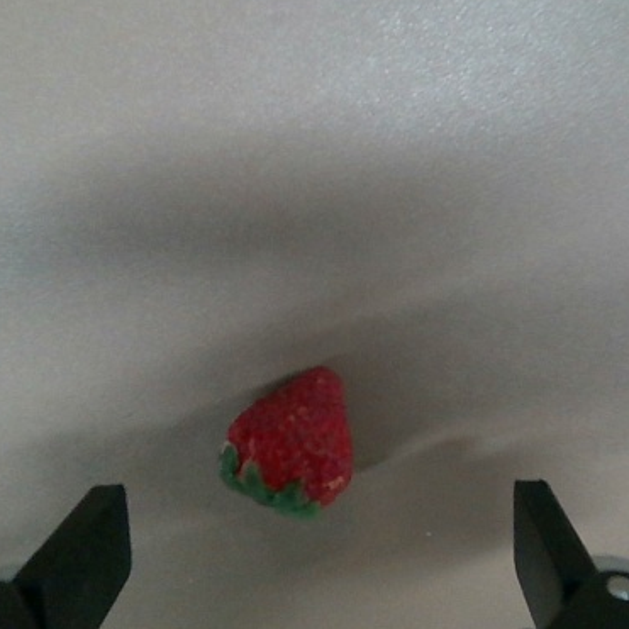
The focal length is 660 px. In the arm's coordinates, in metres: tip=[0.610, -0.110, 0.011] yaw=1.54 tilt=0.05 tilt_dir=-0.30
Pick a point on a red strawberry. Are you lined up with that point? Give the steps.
Red strawberry: at (287, 455)
Where the gripper would land: (322, 494)
Offset right in the image ≈ -0.006 m
Offset up in the image ≈ 0.015 m
Image right, in the arm's axes = (cos(yaw), sin(yaw)) = (cos(1.54), sin(1.54)) = (0.031, 1.000)
Image up, in the arm's axes = (-sin(yaw), cos(yaw)) = (-1.000, 0.031)
Move = offset right * image right + offset up * image up = -0.006 * (0.031, 1.000) + 0.015 * (-1.000, 0.031) = (-0.015, -0.006) m
Target = tip + move = (0.610, -0.110) + (-0.015, -0.006) = (0.595, -0.116) m
Distance to move = sqrt((-0.015)^2 + (-0.006)^2) = 0.016 m
Lined up (within 0.02 m)? 0.016 < 0.02, so yes
